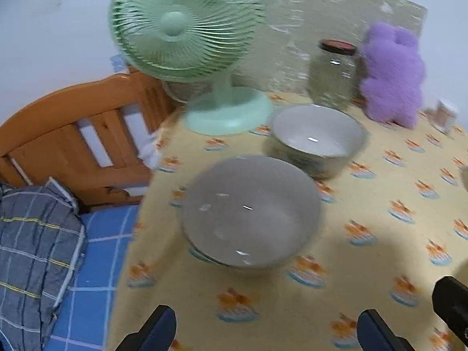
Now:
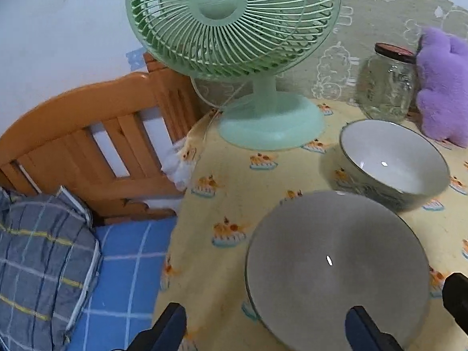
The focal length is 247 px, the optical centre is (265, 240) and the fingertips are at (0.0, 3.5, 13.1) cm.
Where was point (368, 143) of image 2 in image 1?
[298, 123]
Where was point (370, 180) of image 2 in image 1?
[290, 149]
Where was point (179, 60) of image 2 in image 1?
[148, 66]
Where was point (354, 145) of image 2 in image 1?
[284, 125]
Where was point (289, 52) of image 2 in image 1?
[231, 56]
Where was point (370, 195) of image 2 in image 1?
[289, 160]
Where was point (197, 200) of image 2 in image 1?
[162, 175]
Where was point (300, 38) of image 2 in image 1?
[239, 45]
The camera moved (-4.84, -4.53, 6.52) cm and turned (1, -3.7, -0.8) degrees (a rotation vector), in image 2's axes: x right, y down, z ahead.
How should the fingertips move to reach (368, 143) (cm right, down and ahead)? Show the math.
Match in image 1: (298, 123)
Lens distortion: too large to triangulate
Estimated depth: about 25.6 cm
Right of the camera: about 12.1 cm
Down from the camera: about -11.4 cm
From the fingertips = (right, down, depth) - fingertips = (12.1, -11.4, 25.6) - (0.0, 3.5, 13.1) = (12.1, -14.9, 12.5) cm
Between the fingers? no
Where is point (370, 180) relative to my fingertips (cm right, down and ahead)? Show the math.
Match in image 1: (290, 149)
Lens distortion: too large to triangulate
Estimated depth: about 19.7 cm
Right of the camera: about 9.3 cm
Down from the camera: about -5.2 cm
From the fingertips = (right, down, depth) - fingertips = (9.3, -5.2, 19.7) - (0.0, 3.5, 13.1) = (9.3, -8.7, 6.6) cm
Between the fingers? no
